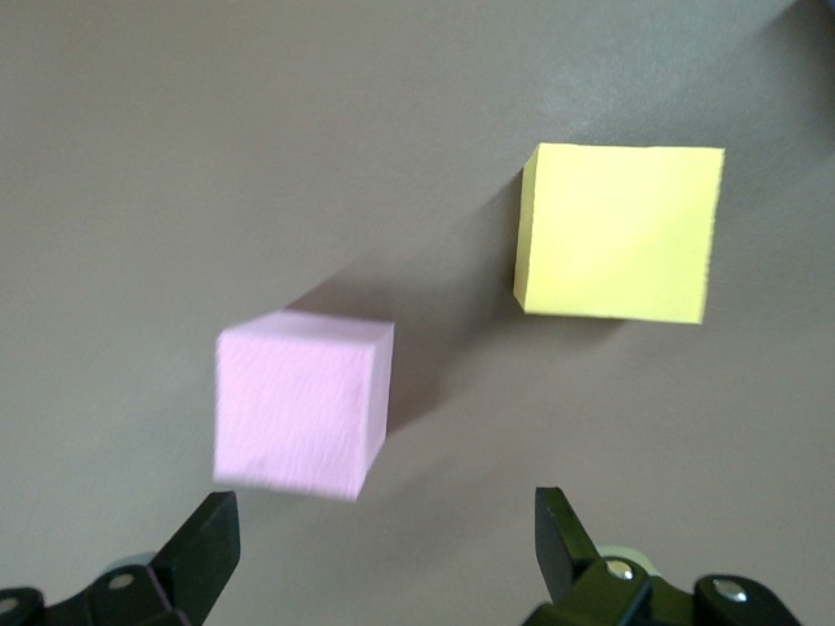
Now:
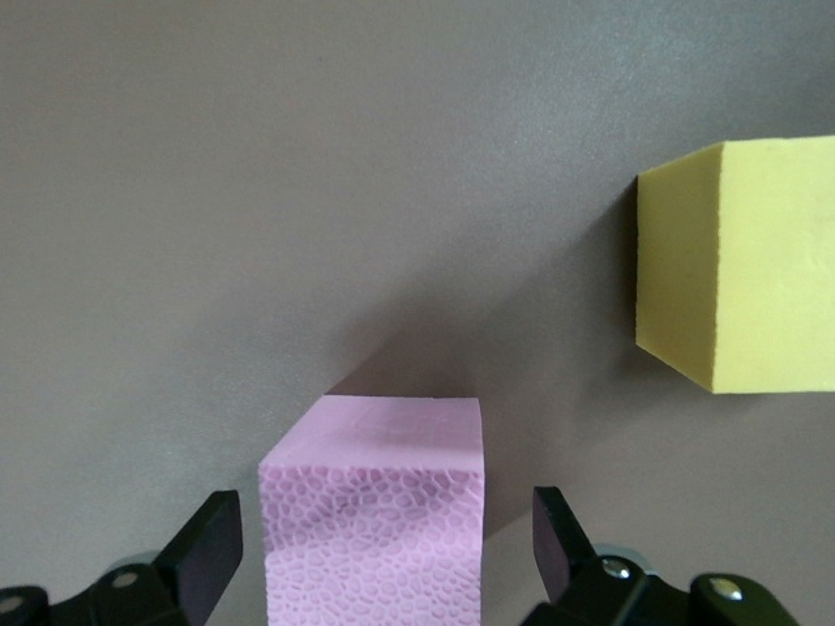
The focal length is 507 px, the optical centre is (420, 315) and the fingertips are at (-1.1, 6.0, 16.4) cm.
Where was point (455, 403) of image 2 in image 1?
[376, 324]
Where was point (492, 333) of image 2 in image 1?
[412, 272]
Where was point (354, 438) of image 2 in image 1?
[291, 329]
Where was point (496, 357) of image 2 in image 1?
[412, 292]
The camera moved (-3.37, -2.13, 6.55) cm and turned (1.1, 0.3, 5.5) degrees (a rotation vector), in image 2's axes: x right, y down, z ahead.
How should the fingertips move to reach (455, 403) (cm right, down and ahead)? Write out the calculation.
Match in image 1: (376, 324)
Lens distortion: small
Corrected for the turn = (376, 324) rotated by (-1.1, -0.3, -5.5) degrees = (375, 338)
Disparity in x = 375 - 455 = -80 px
Pixels from centre = 375 - 420 = -45 px
Depth = (focal length * move right - pixels from centre * move ahead) / disparity = (507 * (-3.37) - (-45) * 6.55) / (-80) = (-1708.59 - (-294.75)) / (-80) = -1413.84 / (-80) = 17.7 cm
Right of the camera = (x - centre x) * depth / focal length = (455 - 420) * 17.7 / 507 = 1.2 cm
Down from the camera = (y - centre y) * depth / focal length = (403 - 315) * 17.7 / 507 = 3.1 cm
Offset = (right, down, depth) - fingertips = (1.2, 3.1, 17.7) - (-1.1, 6.0, 16.4) = (2.3, -2.9, 1.3) cm
Between the fingers? no
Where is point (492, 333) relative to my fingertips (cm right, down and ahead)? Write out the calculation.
Match in image 1: (412, 272)
Lens distortion: small
Corrected for the turn = (412, 272) rotated by (-1.1, -0.3, -5.5) degrees = (406, 283)
Disparity in x = 406 - 492 = -86 px
Pixels from centre = 406 - 420 = -14 px
Depth = (focal length * move right - pixels from centre * move ahead) / disparity = (507 * (-3.37) - (-14) * 6.55) / (-86) = (-1708.59 - (-91.7)) / (-86) = -1616.89 / (-86) = 18.8 cm
Right of the camera = (x - centre x) * depth / focal length = (492 - 420) * 18.8 / 507 = 2.7 cm
Down from the camera = (y - centre y) * depth / focal length = (333 - 315) * 18.8 / 507 = 0.7 cm
Offset = (right, down, depth) - fingertips = (2.7, 0.7, 18.8) - (-1.1, 6.0, 16.4) = (3.8, -5.3, 2.4) cm
Between the fingers? no
